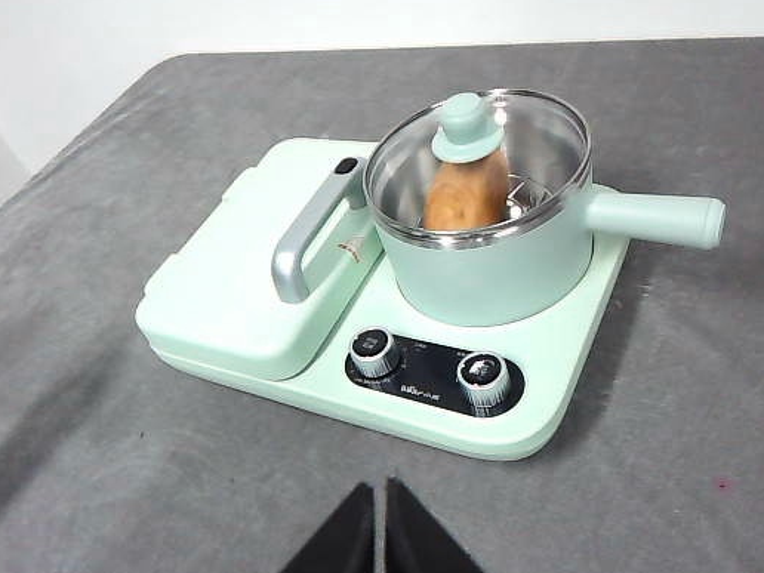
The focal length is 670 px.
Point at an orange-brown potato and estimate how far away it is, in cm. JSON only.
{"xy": [468, 191], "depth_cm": 45.8}
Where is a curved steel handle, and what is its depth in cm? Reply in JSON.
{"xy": [342, 184], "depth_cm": 52.9}
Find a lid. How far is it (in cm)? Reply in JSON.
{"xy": [210, 310], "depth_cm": 52.7}
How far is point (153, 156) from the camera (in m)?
0.89
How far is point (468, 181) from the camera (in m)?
0.46
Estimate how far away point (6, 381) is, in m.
0.67
